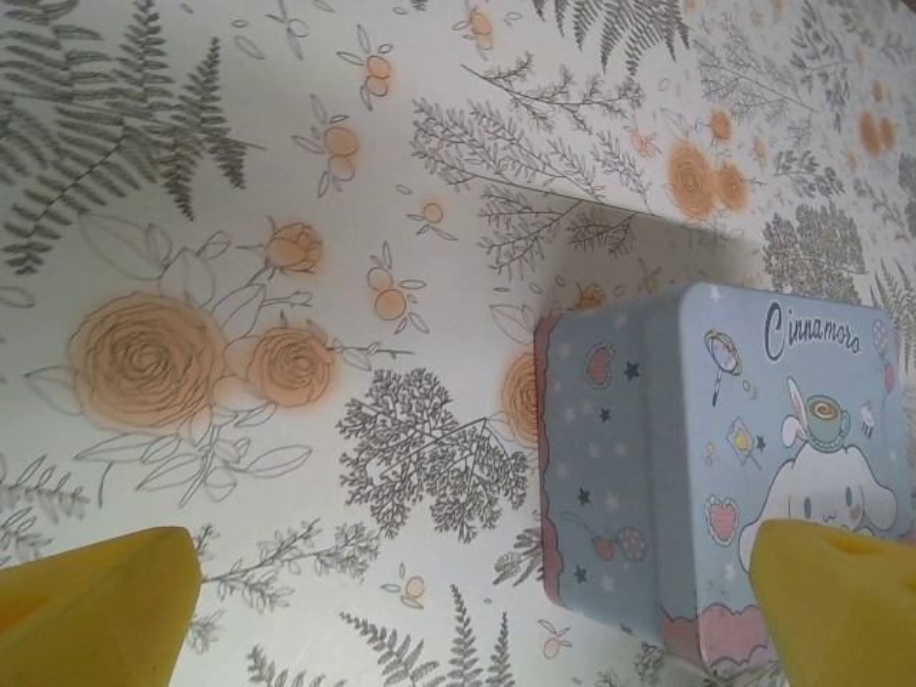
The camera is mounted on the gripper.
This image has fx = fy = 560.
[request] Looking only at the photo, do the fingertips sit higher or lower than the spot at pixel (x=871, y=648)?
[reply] In the photo, the fingertips appear higher than the spot at pixel (x=871, y=648).
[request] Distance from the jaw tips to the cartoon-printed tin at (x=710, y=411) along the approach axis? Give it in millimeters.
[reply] Approx. 85 mm.
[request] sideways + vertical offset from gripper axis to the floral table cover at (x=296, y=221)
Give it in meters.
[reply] It's 0.059 m left and 0.027 m up in the gripper's frame.
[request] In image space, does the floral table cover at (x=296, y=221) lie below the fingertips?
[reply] No.
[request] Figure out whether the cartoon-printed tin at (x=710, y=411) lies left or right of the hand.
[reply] From what I can see, right.
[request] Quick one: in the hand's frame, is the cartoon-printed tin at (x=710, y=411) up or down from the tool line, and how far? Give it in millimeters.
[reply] It's 27 mm down in the gripper's frame.
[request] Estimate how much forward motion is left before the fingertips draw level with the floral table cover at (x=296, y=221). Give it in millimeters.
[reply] Estimated 119 mm.
